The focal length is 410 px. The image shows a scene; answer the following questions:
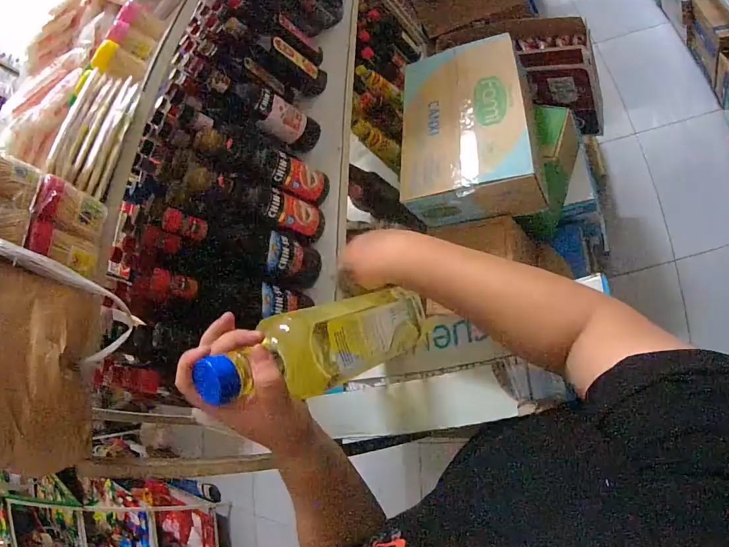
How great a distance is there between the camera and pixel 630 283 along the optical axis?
48.97 inches

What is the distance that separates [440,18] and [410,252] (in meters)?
1.176

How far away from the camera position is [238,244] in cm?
60.0

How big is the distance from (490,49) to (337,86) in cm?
33.6

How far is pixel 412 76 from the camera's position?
0.793m

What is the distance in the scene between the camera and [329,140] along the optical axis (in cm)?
76.5

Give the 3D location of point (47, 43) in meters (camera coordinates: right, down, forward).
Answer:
(-0.605, -0.400, 0.485)

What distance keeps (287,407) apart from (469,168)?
52.2 cm

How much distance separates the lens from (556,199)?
2.445 feet

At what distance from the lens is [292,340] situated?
31.8 cm

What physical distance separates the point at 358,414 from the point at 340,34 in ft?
2.733

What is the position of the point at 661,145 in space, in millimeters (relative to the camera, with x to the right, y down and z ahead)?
(1096, -446, 1148)

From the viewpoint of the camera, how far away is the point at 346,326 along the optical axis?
0.348m

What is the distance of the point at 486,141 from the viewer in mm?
659

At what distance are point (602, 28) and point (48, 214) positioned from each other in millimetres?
1980

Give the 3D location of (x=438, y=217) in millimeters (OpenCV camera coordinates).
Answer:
(136, -102, 739)

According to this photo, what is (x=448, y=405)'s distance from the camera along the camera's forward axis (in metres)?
0.427
